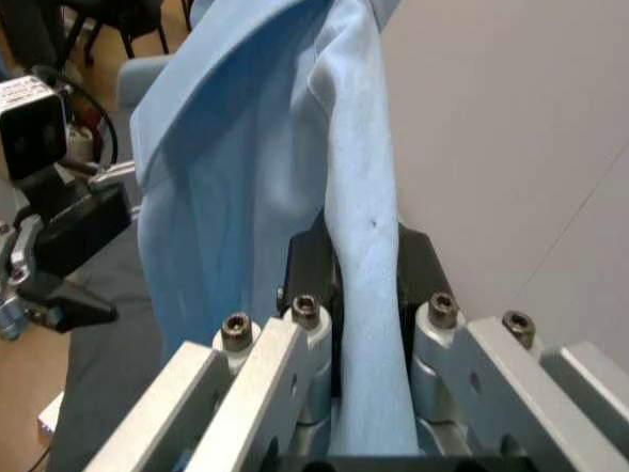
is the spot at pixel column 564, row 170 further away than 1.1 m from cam No.
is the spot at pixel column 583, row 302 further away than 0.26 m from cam Yes.
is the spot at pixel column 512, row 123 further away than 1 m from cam No.
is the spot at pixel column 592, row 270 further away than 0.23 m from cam Yes.
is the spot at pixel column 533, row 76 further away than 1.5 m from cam No.
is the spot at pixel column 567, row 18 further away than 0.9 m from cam No.
